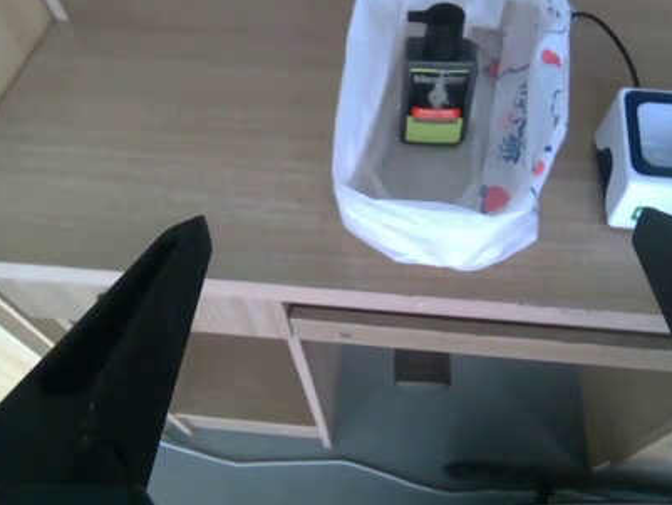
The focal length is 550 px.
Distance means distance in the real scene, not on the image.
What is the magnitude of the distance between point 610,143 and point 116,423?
0.475 meters

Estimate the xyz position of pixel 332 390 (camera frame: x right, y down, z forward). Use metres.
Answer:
(-0.005, 0.244, 0.980)

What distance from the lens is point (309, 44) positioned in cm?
60.3

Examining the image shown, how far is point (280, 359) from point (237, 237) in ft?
1.887

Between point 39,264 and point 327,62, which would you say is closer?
point 39,264

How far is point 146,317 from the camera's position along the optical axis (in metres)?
0.099

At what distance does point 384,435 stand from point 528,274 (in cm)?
69.0

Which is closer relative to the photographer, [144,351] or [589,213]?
[144,351]

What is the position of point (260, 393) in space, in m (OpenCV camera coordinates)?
(-0.131, 0.247, 0.975)

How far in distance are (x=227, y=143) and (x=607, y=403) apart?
0.771 meters

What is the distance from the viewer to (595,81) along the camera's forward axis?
562 millimetres

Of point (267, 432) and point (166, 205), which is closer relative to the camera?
point (166, 205)

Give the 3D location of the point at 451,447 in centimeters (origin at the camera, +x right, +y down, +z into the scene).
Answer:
(21.7, 36.5, 102.1)

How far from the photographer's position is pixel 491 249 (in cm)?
40.1

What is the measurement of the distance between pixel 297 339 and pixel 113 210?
23.7 centimetres

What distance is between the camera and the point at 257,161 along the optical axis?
0.513m

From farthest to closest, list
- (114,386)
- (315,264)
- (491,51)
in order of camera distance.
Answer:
(491,51) > (315,264) > (114,386)

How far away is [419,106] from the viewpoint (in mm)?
471

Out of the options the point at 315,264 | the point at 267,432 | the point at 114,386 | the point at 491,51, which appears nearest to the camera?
the point at 114,386

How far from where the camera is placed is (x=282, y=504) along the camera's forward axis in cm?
98.9

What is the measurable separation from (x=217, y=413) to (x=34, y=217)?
56.9 cm

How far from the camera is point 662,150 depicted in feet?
1.402

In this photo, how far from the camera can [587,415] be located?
39.51 inches
